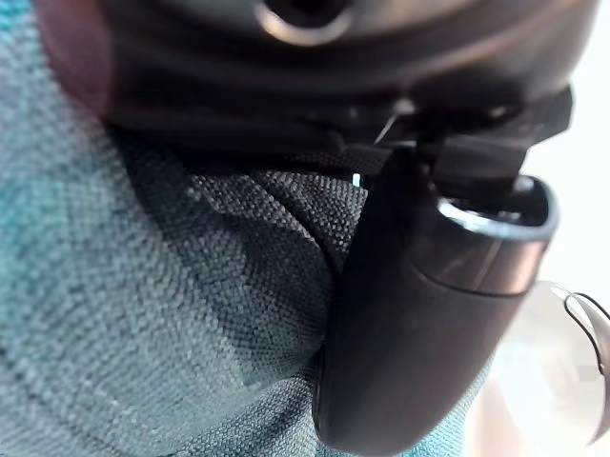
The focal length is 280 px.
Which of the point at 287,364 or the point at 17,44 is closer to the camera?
the point at 17,44

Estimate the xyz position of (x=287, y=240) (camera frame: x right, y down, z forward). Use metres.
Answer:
(-0.007, -0.001, 0.066)

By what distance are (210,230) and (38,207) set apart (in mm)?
26

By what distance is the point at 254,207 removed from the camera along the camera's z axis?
6.4 centimetres

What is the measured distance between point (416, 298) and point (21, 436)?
0.079 metres

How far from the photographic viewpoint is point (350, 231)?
70 mm

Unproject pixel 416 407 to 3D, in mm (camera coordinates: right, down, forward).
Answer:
(23, 39, 67)

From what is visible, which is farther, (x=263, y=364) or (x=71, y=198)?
(x=263, y=364)

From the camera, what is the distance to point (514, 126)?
52 mm

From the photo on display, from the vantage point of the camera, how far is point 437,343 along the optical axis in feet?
0.194

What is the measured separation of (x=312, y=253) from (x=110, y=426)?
5.4 cm

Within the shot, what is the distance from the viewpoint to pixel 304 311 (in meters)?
0.069

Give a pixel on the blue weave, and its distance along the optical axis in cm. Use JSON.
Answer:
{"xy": [143, 314], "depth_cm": 5.4}

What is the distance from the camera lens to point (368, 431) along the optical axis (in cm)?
7.3

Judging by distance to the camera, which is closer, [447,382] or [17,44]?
[17,44]

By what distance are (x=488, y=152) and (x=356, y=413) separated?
67 mm

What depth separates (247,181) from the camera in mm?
65

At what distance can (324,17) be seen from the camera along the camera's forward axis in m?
0.038
